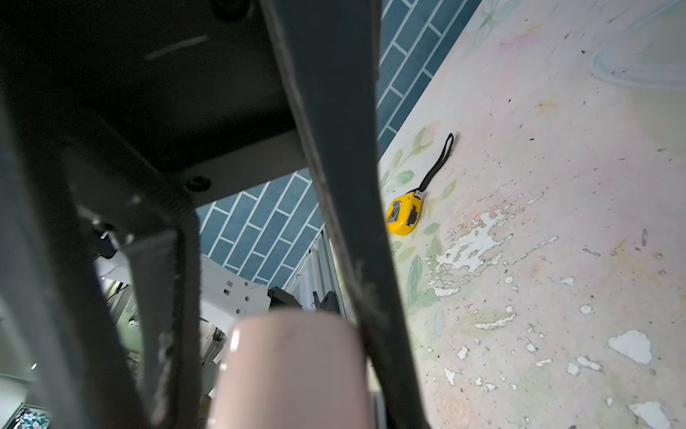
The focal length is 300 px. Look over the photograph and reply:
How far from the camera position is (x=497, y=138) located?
0.371 meters

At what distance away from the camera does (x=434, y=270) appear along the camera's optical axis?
0.369m

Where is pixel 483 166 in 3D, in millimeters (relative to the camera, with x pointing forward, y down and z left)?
(370, -54, -171)

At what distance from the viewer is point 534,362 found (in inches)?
9.37

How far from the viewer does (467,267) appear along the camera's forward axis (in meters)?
0.330

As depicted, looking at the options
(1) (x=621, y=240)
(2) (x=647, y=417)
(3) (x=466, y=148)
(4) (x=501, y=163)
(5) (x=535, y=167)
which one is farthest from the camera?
(3) (x=466, y=148)

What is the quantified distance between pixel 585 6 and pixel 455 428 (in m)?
0.432

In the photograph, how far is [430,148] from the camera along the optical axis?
1.594ft

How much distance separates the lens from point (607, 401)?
7.65 inches

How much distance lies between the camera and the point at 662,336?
0.185 meters

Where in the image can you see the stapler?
(294, 380)

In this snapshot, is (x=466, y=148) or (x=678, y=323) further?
(x=466, y=148)

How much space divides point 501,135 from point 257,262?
1.967 feet

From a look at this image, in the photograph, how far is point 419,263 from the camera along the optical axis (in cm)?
39.8

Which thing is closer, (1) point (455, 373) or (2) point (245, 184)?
(2) point (245, 184)

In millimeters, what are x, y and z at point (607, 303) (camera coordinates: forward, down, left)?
(215, 58, -185)

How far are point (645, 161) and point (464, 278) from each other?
0.558ft

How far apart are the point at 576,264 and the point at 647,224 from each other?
0.161 feet

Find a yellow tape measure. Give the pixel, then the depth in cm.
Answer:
[405,213], 43.5 cm
